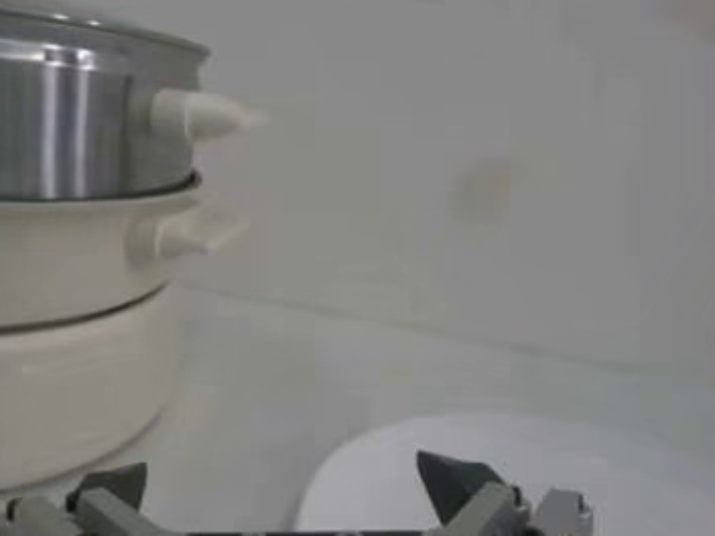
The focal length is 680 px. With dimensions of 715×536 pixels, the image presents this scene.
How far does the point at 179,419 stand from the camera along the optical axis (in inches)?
16.32

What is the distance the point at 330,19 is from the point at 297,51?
0.130 ft

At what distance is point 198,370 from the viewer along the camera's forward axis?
0.493m

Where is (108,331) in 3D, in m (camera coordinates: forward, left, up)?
(0.319, 0.123, -0.031)

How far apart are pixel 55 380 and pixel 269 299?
39.4 centimetres

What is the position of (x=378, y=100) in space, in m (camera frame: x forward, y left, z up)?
(0.636, -0.016, 0.152)

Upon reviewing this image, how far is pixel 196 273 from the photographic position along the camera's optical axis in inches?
26.97

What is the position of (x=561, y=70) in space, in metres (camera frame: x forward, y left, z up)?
(0.621, -0.171, 0.169)

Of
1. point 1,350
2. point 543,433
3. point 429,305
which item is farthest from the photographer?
point 429,305

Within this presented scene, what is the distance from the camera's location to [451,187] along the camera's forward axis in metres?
0.651

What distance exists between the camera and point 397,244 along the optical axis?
2.189 feet

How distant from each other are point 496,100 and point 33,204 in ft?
1.513

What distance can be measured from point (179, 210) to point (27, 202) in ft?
0.298

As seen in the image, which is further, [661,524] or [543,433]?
[543,433]

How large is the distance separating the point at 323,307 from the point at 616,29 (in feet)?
1.152

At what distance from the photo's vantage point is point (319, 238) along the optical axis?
26.38 inches

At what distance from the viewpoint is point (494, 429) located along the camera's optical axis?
16.88 inches

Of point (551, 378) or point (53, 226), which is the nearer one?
point (53, 226)

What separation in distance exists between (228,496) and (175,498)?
2.8 cm

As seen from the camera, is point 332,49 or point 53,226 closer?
point 53,226

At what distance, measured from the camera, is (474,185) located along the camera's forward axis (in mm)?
649

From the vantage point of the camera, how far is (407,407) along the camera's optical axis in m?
0.496

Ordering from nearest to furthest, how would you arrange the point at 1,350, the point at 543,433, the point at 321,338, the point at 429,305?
the point at 1,350 → the point at 543,433 → the point at 321,338 → the point at 429,305
